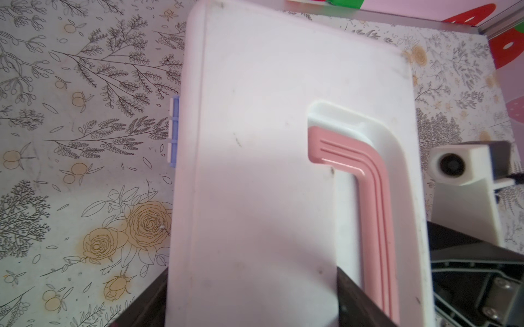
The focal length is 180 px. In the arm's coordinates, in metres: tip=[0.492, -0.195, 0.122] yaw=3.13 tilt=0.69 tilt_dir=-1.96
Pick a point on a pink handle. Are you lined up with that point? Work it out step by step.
Pink handle: at (377, 215)
Where the gripper would land, going straight down: (222, 239)
Error right in the picture: about 0.062 m
Error up in the picture: about 0.029 m
Picture right, in the arm's axes = (cos(yaw), sin(yaw)) = (cos(3.13), sin(3.13)) = (-1.000, 0.012)
Picture up, in the arm's axes = (-sin(yaw), cos(yaw)) = (-0.012, -1.000)
Move = error right * picture right + error up * picture up = 0.062 * (-1.000, 0.012) + 0.029 * (-0.012, -1.000) = (-0.062, -0.028) m
New position = tip + move = (0.492, -0.195) + (-0.062, -0.028) = (0.430, -0.223) m
Length of the move = sqrt((-0.062)^2 + (-0.028)^2) = 0.068 m
Lined up (within 0.02 m)? 0.068 >= 0.02, so no
